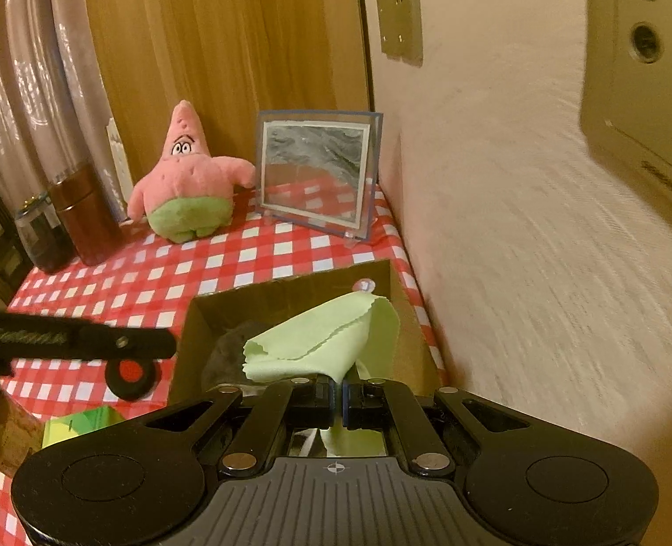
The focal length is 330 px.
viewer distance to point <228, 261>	47.5 centimetres
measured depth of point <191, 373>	27.5 centimetres
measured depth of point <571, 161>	9.8 centimetres
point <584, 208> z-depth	9.6 centimetres
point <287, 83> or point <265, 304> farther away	point <287, 83>
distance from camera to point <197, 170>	48.0 centimetres
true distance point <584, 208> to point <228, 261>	45.6 centimetres
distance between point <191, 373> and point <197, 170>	34.2 centimetres
